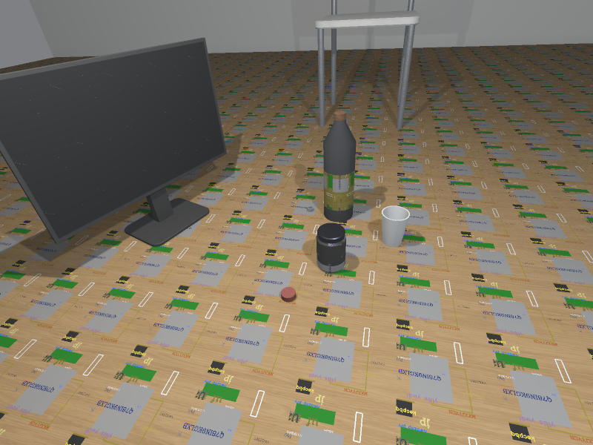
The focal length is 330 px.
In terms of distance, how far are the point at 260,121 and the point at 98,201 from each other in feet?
3.72

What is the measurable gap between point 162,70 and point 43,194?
42.6cm

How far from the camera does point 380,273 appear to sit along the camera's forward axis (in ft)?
2.63

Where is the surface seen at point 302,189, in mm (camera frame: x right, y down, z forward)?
(20, -116, 1161)

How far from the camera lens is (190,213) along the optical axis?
1.06 m

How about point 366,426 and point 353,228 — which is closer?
point 366,426

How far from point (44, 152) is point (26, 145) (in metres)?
0.04

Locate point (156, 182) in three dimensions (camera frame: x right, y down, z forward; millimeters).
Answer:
(-407, -118, 961)

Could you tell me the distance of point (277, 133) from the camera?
1.64 m

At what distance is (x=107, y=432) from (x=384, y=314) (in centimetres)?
54.1

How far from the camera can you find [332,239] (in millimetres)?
753

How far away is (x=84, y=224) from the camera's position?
820 mm

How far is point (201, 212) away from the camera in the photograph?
1056 mm

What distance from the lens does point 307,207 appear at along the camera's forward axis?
1045 millimetres

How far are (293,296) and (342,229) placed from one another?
191 millimetres

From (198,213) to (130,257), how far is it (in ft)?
0.79

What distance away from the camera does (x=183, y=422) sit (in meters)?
0.55

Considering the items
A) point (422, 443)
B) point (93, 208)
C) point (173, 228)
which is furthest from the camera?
point (173, 228)

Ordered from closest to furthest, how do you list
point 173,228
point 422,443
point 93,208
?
1. point 422,443
2. point 93,208
3. point 173,228

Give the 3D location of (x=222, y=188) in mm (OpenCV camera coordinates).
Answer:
(-270, -122, 1199)

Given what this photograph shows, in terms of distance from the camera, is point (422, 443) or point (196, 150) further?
point (196, 150)

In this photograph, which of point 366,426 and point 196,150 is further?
point 196,150

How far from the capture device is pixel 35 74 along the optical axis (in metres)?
0.66
